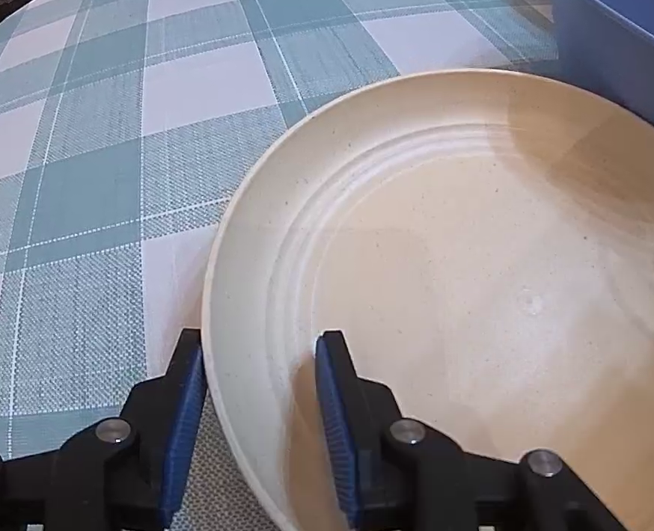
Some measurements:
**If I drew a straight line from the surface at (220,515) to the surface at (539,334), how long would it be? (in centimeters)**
13.6 centimeters

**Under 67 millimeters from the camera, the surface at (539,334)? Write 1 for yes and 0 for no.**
0

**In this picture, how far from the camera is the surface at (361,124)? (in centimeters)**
18.7 centimeters

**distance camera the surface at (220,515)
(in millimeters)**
142 millimeters

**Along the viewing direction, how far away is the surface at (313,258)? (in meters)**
0.165 meters

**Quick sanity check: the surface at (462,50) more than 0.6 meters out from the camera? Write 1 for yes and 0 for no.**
0

